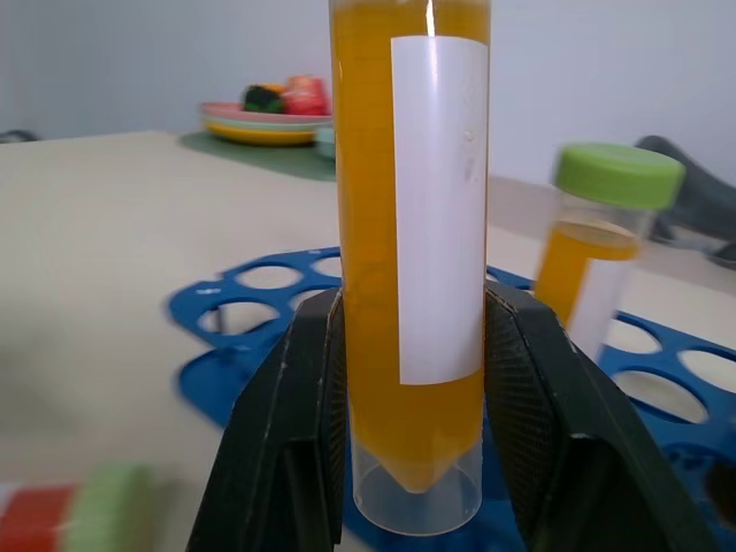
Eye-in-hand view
farther item, pixel (297, 106) vs the yellow tube at (409, 230): pixel (297, 106)
pixel (277, 113) distance from lens: 0.678m
closer to viewer pixel (634, 244) vs pixel (293, 361): pixel (293, 361)
pixel (569, 205) range from camera: 0.144m
pixel (541, 513) distance from viewpoint: 0.063m
distance between pixel (293, 361) and the yellow tube at (409, 230): 0.029m
